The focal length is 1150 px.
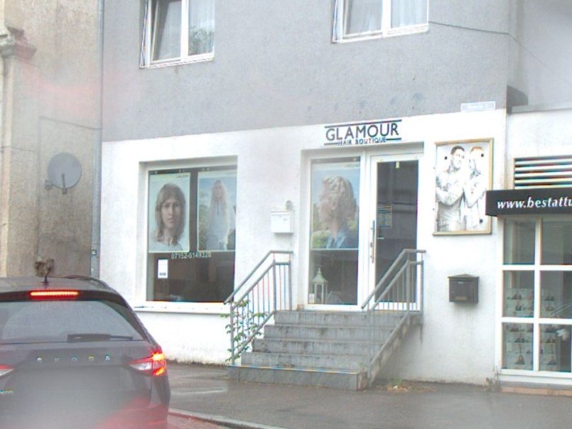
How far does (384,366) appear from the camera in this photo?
16.3 m

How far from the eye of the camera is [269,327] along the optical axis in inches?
666

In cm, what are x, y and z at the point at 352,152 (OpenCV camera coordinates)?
(100, -89, 1747)

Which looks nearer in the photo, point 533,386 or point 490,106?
point 533,386

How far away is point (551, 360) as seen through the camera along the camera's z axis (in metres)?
15.4

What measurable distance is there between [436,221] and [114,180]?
249 inches

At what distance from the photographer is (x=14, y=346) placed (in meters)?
8.02

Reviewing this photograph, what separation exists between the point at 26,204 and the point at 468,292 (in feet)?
32.1

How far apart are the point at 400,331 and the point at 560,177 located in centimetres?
306

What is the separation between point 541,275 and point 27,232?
10.9 m

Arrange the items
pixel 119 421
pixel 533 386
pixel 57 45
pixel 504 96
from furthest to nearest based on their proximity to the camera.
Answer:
pixel 57 45 → pixel 504 96 → pixel 533 386 → pixel 119 421

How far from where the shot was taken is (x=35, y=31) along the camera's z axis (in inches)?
883

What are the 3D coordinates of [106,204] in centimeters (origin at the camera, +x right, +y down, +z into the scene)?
(-314, -17, 2007)

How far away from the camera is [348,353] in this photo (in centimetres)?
1566

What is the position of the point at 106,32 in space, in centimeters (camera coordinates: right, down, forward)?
(-313, -302, 2023)

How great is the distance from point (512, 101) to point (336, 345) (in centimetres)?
404

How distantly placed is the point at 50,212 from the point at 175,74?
4.87 metres

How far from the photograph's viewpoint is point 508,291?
15.4 m

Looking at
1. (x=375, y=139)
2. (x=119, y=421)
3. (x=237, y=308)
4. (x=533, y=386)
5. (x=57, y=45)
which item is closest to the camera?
(x=119, y=421)

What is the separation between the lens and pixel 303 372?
1544 centimetres

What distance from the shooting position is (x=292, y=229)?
17.7 m

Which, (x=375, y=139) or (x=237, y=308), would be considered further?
(x=237, y=308)

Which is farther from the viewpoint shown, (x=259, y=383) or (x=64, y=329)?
(x=259, y=383)
